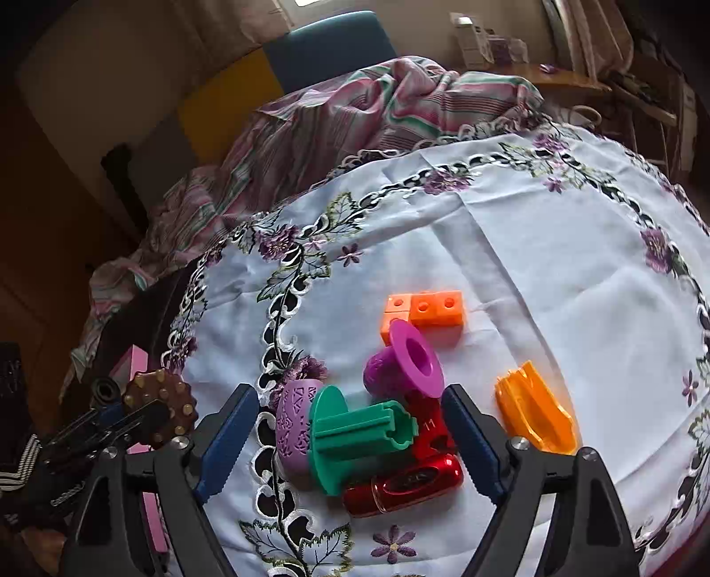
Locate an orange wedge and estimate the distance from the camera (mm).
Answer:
(533, 413), 122 mm

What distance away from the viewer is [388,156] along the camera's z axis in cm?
37.8

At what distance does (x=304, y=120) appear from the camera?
0.439 metres

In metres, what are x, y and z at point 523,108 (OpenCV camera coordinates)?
(0.299, -0.345, 0.296)

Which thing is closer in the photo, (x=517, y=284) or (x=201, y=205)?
(x=517, y=284)

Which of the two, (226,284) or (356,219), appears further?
(226,284)

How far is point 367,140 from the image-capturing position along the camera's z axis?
1.346 feet

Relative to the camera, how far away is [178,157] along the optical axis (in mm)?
740

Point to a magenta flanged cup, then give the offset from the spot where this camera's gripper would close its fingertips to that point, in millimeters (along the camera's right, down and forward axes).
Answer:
(404, 364), offset (30, -6, 19)

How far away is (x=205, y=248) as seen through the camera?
57.8 centimetres

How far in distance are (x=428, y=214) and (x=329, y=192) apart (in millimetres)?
160

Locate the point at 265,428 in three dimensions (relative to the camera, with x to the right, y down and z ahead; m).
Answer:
(-0.070, 0.099, 0.206)

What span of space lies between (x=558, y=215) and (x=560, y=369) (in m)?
0.171

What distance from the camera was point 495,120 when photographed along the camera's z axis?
1.029ft

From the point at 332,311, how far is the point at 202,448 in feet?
0.634

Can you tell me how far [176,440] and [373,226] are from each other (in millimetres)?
279

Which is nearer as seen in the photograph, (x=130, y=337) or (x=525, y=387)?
(x=525, y=387)

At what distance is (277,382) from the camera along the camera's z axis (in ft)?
0.756

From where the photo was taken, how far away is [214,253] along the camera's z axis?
0.415 metres
